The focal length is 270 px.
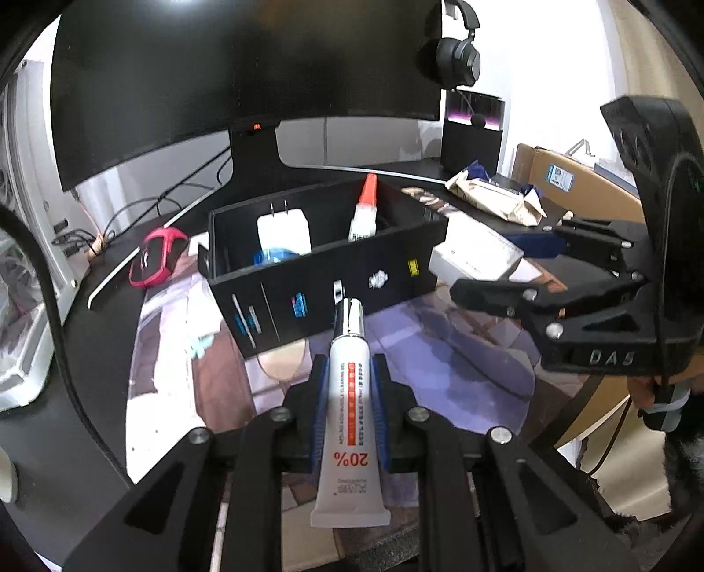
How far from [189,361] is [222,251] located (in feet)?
0.33

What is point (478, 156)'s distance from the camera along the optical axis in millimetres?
469

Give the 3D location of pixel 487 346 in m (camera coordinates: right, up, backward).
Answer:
(0.107, -0.042, -0.189)

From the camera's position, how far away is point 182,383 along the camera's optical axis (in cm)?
16.8

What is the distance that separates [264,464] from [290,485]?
9.1 cm

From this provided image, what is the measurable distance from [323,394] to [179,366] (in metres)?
0.15

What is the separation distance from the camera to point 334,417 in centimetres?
9.8

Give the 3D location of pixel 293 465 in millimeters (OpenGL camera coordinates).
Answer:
(-16, -49, -65)

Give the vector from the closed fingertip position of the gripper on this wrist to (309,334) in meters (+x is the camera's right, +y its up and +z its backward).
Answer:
(-0.030, 0.004, -0.068)

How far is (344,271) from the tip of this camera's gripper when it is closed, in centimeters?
6.7

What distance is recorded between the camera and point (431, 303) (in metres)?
0.23

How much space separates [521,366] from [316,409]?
0.550 ft

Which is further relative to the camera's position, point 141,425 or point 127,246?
point 127,246

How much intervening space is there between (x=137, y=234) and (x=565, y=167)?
2.883 ft

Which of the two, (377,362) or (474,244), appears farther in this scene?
(474,244)

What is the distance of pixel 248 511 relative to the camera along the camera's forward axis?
0.133ft

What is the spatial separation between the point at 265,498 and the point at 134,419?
0.18m

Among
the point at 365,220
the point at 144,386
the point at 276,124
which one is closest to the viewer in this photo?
the point at 144,386

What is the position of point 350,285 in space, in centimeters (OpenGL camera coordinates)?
(0.0, 0.5, -18.6)

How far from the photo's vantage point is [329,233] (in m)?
0.29

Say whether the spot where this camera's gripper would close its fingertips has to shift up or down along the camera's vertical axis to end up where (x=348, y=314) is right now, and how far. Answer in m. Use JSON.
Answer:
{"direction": "up", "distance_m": 0.024}

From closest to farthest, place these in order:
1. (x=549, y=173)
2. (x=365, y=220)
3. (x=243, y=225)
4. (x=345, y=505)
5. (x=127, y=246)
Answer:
(x=345, y=505) < (x=243, y=225) < (x=365, y=220) < (x=127, y=246) < (x=549, y=173)

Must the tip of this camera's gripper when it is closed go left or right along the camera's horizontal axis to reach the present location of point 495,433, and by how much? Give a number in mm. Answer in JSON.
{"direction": "right", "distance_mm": 44}

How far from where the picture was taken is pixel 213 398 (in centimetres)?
16.0

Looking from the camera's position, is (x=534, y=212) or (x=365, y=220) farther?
(x=534, y=212)

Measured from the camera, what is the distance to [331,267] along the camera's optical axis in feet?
0.56

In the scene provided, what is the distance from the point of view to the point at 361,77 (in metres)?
0.30
